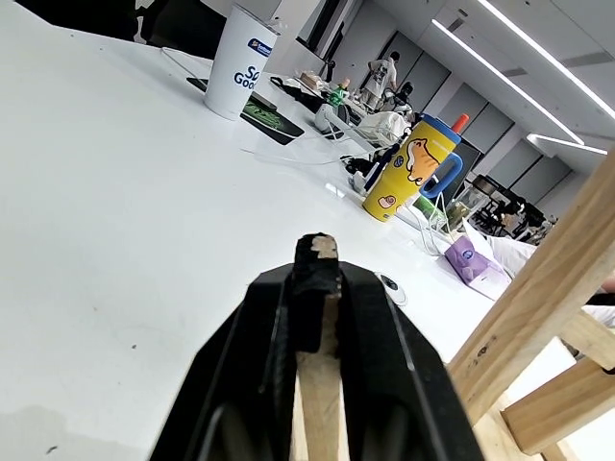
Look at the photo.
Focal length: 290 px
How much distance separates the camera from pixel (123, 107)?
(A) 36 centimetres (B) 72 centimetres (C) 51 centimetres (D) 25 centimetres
(A) 36 centimetres

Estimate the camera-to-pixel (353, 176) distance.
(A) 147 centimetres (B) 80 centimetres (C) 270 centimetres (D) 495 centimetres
(B) 80 centimetres

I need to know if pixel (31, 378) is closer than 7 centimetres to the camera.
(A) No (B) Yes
(A) No

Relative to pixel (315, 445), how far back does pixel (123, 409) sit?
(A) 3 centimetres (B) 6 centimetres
(A) 3 centimetres

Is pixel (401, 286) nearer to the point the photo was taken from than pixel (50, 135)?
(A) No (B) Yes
(A) No

